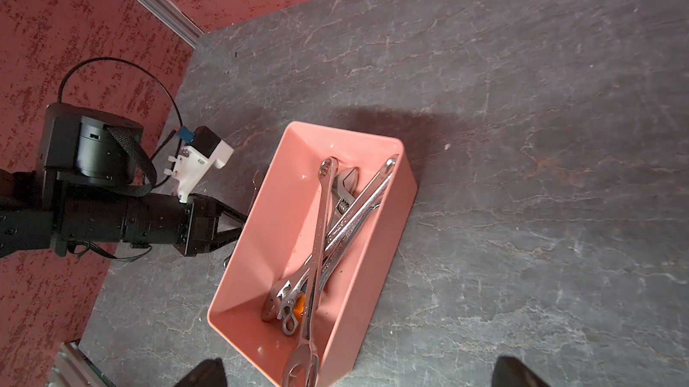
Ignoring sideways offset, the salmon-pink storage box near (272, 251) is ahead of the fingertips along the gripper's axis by 245 mm.
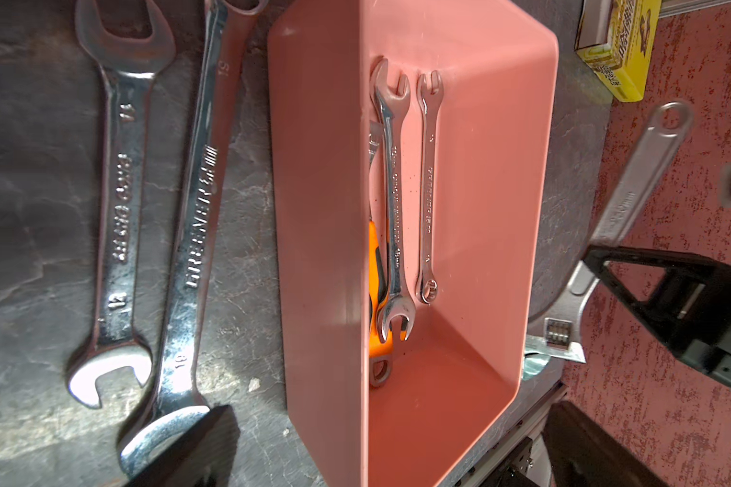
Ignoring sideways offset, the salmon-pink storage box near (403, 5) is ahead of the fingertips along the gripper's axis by 118 mm.
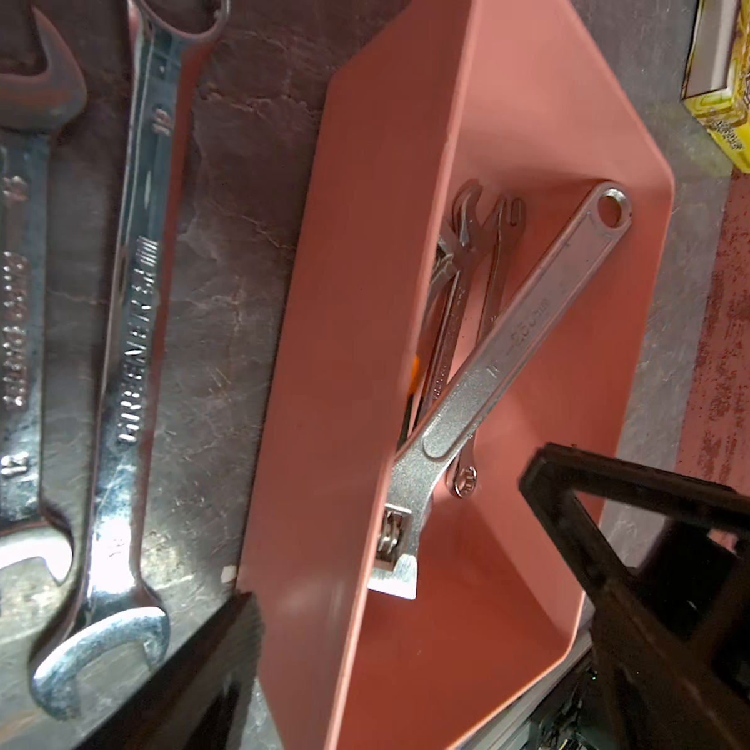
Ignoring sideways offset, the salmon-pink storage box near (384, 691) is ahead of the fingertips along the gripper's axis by 28 mm.
